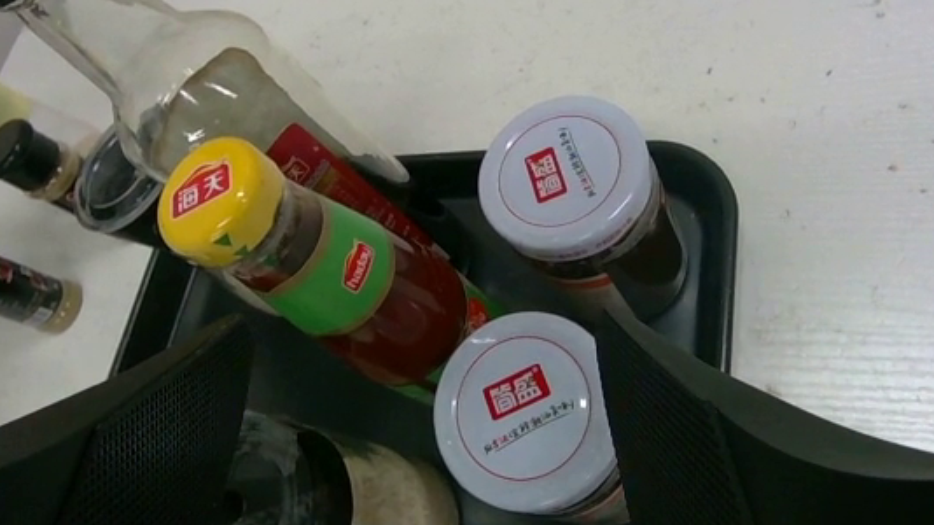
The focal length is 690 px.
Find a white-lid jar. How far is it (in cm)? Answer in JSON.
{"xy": [522, 431], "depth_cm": 21.0}
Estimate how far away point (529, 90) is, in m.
0.385
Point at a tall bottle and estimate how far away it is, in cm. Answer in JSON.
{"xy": [188, 77], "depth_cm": 20.8}
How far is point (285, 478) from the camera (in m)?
0.221
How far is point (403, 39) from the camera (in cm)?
44.8
